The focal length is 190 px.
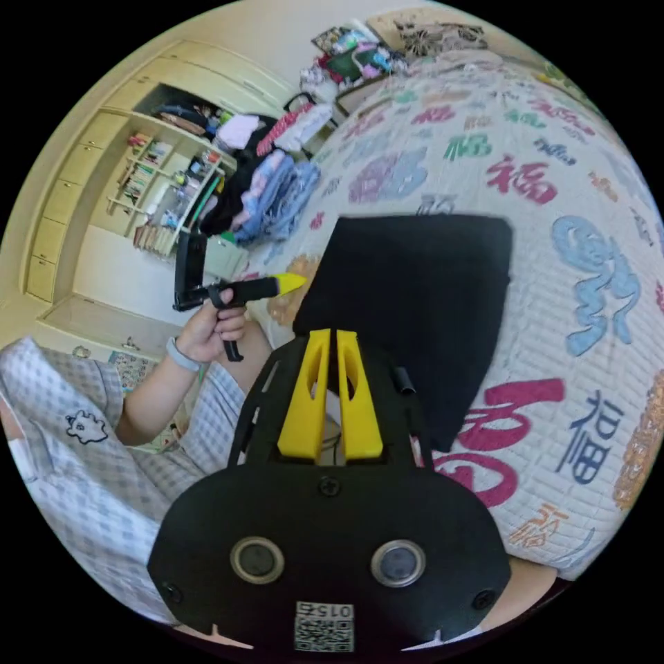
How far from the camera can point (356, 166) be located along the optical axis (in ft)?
1.212

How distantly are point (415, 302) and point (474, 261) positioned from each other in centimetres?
8.7

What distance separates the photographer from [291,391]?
79 millimetres

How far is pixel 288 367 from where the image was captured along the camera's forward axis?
3.56 inches

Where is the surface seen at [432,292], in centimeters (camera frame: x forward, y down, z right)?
(20.1, -5.1, 11.2)

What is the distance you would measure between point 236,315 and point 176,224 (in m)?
2.087

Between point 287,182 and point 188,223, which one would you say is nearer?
point 287,182

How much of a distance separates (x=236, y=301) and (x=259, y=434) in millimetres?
222

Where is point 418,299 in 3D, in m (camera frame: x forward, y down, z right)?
(0.210, -0.044, 0.098)

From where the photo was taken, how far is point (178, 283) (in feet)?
0.737

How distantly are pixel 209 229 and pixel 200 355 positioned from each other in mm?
435

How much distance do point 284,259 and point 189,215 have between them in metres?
1.911

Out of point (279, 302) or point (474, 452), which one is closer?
point (474, 452)

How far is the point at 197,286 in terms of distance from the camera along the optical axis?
0.805 feet

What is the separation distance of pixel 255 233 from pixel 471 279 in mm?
510

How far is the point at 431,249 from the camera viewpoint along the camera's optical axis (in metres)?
0.211

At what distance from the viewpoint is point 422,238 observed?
222 mm

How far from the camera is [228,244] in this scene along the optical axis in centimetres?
187.8

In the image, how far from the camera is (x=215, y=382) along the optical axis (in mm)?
329

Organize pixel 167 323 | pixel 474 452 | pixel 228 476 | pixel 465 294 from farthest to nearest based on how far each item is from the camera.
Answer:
pixel 167 323 → pixel 465 294 → pixel 474 452 → pixel 228 476

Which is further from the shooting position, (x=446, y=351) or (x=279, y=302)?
(x=279, y=302)

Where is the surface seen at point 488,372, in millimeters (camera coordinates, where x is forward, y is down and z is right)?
(151, 34, 149)

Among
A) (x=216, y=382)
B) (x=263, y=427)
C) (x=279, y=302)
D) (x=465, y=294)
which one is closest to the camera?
(x=263, y=427)
